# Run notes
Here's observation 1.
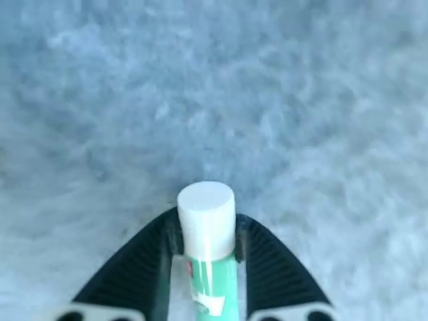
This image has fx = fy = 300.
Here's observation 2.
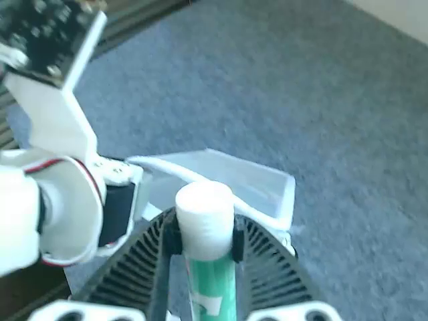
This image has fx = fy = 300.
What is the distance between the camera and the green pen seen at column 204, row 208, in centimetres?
About 10.3 centimetres.
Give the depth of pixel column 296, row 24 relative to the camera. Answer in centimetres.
52.5 centimetres, roughly.
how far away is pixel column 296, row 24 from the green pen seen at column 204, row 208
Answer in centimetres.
It's about 51.0 centimetres.
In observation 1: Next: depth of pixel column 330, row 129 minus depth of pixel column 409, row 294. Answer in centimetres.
About -4.6 centimetres.
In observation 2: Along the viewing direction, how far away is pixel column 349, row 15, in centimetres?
51.6 centimetres, roughly.
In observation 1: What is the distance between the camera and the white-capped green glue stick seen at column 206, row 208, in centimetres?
Roughly 10.1 centimetres from the viewpoint.
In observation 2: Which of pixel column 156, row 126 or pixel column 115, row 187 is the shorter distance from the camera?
I'd say pixel column 115, row 187.
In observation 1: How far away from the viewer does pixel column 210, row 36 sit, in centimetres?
I'd say 8.7 centimetres.
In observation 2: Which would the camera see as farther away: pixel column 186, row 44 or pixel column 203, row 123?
Probably pixel column 186, row 44.
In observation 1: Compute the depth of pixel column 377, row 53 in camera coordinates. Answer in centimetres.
Around 8.6 centimetres.
